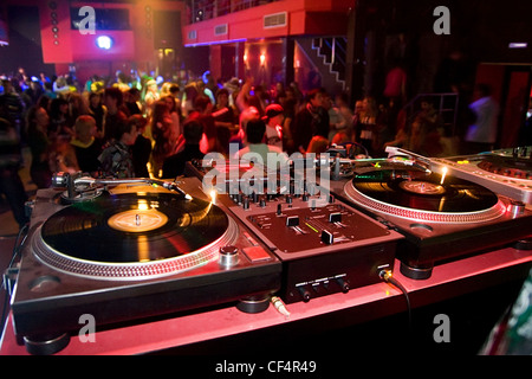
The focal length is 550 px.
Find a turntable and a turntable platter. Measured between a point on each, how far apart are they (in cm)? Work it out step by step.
Turntable: at (133, 257), depth ~ 83.4 cm
Turntable platter: at (134, 236), depth ~ 89.1 cm
Difference in the image plane ~ 3.0 cm
Depth difference = 89.1 - 83.4 = 5.7 cm
Total distance = sqrt(difference in the image plane**2 + depth difference**2) = sqrt(3.0**2 + 5.7**2) = 6.4 cm
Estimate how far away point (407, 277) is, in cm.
103.1
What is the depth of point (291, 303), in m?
0.942
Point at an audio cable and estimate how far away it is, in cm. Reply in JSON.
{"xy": [401, 288], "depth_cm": 96.5}
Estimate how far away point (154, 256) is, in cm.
84.1
